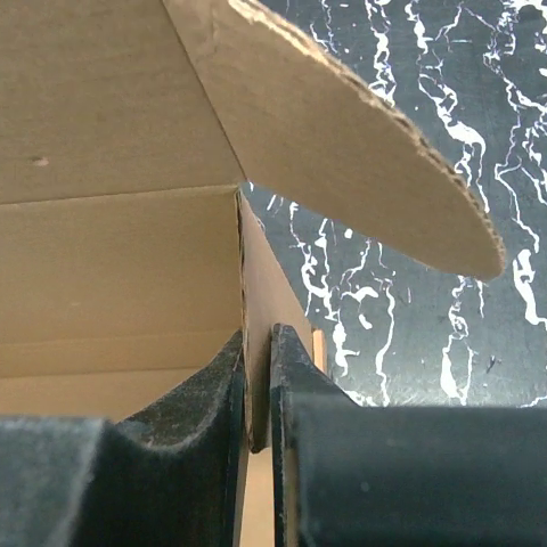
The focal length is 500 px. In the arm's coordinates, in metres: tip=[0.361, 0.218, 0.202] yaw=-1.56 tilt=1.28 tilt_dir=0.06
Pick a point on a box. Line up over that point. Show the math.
Box: pixel (39, 261)
Spot straight below the gripper: (261, 337)
Error right in the picture ≈ -0.071 m
Error up in the picture ≈ 0.026 m
Picture right, in the arm's axes = (cos(yaw), sin(yaw)) = (cos(-1.56), sin(-1.56)) = (0.011, -1.000)
Picture up, in the arm's axes = (-sin(yaw), cos(yaw)) = (1.000, 0.011)
Move = error right × picture right + error up × picture up = -0.071 × (0.011, -1.000) + 0.026 × (1.000, 0.011) = (0.025, 0.071) m
New position = tip + move = (0.361, 0.218) + (0.025, 0.071) = (0.386, 0.289) m
Length of the move = √(0.025² + 0.071²) = 0.075 m
Already lined up (within 0.02 m)? 0.075 ≥ 0.02, so no
